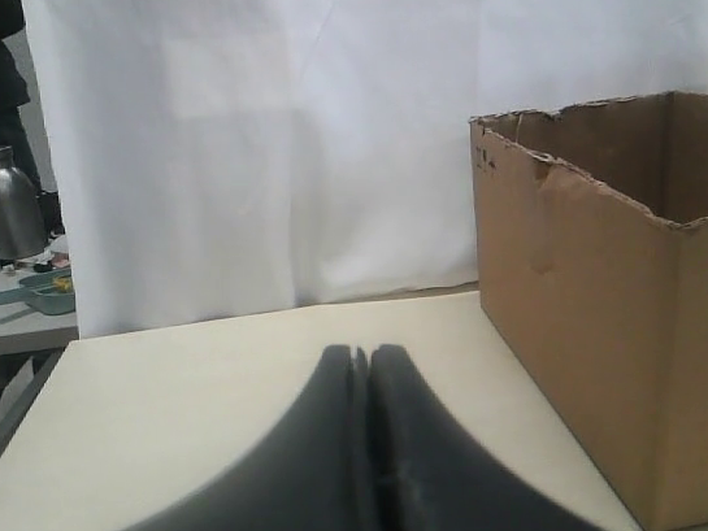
farther from viewpoint the point at (126, 492) vs the point at (395, 225)	the point at (395, 225)
the point at (408, 153) to the point at (696, 422) dist	39 centimeters
point-to-point distance the point at (257, 234)–the point at (361, 112)	16 centimeters
the point at (395, 225) distance from the point at (330, 165)	10 centimeters
distance from camera to the point at (361, 112)	64 centimeters
